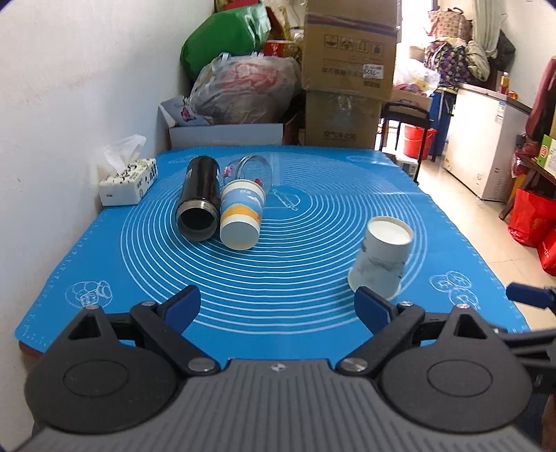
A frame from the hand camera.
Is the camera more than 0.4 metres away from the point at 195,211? nope
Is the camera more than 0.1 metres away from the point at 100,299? yep
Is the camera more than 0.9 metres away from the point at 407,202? nope
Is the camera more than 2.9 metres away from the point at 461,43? nope
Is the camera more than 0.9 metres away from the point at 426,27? yep
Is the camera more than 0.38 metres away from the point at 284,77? yep
